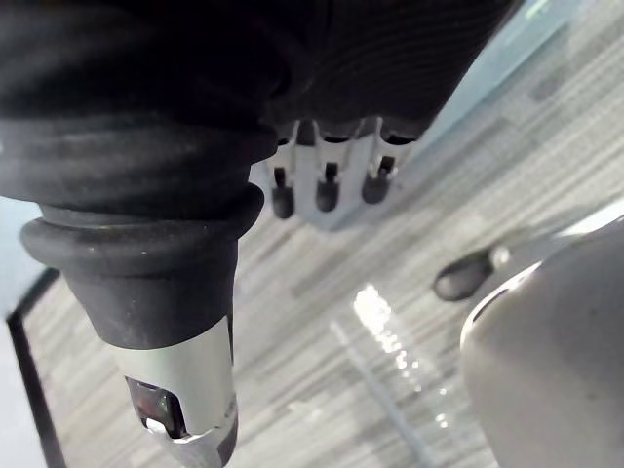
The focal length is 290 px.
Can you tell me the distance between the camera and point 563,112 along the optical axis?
497mm

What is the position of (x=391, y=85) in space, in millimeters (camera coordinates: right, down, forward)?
(21, -39, 71)

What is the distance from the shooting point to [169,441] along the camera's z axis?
0.252 feet

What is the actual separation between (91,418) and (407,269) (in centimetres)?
104.0

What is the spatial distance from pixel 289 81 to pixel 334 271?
576mm

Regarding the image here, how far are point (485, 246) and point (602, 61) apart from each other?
0.363m

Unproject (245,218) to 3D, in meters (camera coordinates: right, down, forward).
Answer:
(-0.012, -0.006, 0.061)

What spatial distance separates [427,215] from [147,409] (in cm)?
56.7

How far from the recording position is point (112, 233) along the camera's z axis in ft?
0.159

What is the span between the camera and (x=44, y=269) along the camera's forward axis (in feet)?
3.269

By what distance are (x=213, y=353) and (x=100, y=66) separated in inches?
2.30

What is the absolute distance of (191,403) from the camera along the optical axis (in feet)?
0.236

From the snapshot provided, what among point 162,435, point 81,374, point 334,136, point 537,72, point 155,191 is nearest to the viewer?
point 155,191

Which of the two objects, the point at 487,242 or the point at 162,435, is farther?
the point at 487,242

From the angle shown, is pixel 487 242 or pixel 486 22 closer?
pixel 486 22

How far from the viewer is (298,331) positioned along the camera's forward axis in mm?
638

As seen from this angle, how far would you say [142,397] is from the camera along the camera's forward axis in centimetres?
6.9

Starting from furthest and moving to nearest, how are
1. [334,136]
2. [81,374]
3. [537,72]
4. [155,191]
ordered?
[81,374] > [537,72] > [334,136] > [155,191]

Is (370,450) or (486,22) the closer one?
(486,22)

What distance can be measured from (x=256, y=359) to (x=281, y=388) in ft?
0.276

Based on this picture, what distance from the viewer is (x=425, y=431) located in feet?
1.751

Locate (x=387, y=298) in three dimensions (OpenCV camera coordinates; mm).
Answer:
(161, 104, 575)

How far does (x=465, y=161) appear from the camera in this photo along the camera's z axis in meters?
0.545
